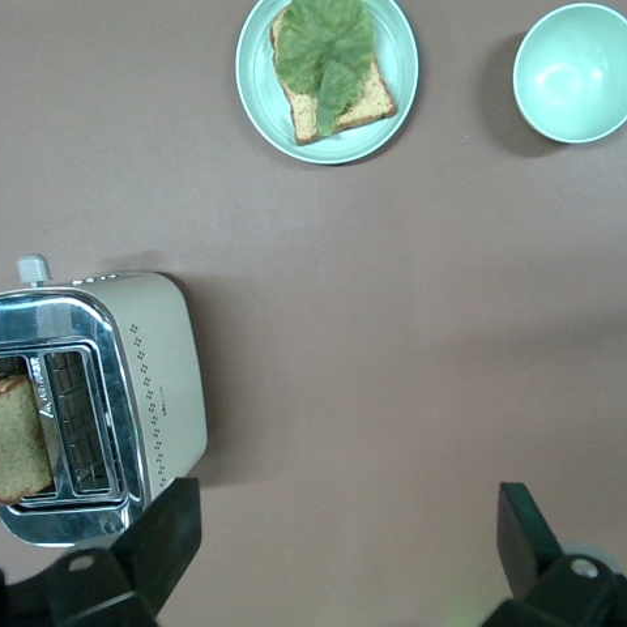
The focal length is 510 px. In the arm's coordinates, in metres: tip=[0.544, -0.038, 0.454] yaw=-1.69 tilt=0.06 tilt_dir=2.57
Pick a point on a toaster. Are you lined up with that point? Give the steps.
Toaster: pixel (103, 345)
Spot straight below the gripper: (383, 317)
Offset right in the image ≈ -0.243 m
Offset up in the image ≈ 0.003 m
Image right, in the arm's axes = (cos(yaw), sin(yaw)) = (cos(-1.69), sin(-1.69)) = (-0.119, -0.993)
Image up, in the arm's axes = (-sin(yaw), cos(yaw)) = (0.993, -0.119)
Move = offset right · image right + offset up · image up = -0.243 · (-0.119, -0.993) + 0.003 · (0.993, -0.119) = (0.032, 0.241) m
New position = tip + move = (0.544, -0.038) + (0.032, 0.241) = (0.576, 0.203) m
Length of the move = √(0.032² + 0.241²) = 0.243 m
Lined up (within 0.02 m)? 0.243 ≥ 0.02, so no
